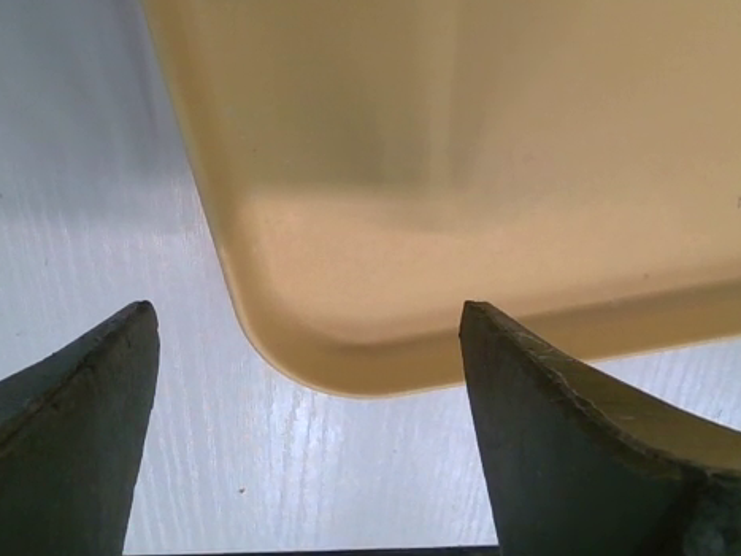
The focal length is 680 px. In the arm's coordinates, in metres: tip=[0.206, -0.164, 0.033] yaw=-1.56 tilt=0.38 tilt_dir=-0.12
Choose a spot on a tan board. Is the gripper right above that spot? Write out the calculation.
Tan board: at (576, 81)
Spot straight below the gripper: (304, 254)
Gap right in the picture ≈ 0.061 m
Gap up in the picture ≈ 0.043 m
Picture right, in the arm's axes = (cos(yaw), sin(yaw)) = (cos(-1.56), sin(-1.56)) = (0.011, -1.000)
Picture up, in the arm's axes = (-sin(yaw), cos(yaw)) = (1.000, 0.011)
Move = gap right × picture right + gap up × picture up = 0.061 × (0.011, -1.000) + 0.043 × (1.000, 0.011) = (0.044, -0.061) m
New position = tip + move = (0.206, -0.164) + (0.044, -0.061) = (0.250, -0.225) m
Length of the move = √(0.044² + (-0.061)²) = 0.075 m
Lined up (within 0.02 m)? 0.075 ≥ 0.02, so no
